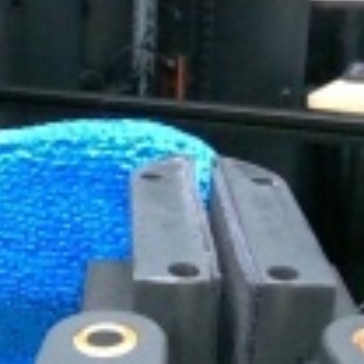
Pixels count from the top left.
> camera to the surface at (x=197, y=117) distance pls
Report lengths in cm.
Around 114 centimeters
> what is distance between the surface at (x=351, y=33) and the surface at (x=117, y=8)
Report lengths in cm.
Around 63 centimeters
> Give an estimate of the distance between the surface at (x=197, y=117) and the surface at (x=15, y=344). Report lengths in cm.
Around 99 centimeters
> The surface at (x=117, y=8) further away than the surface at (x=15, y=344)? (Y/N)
Y
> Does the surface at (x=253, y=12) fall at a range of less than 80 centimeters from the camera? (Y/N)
N
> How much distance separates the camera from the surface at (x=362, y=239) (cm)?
Around 203 centimeters
